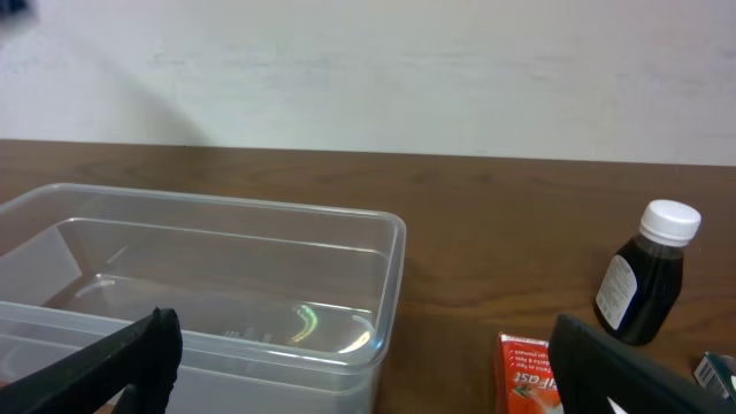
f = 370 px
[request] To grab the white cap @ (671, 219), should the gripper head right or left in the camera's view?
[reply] Right.
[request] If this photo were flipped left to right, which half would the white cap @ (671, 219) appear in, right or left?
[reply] Left.
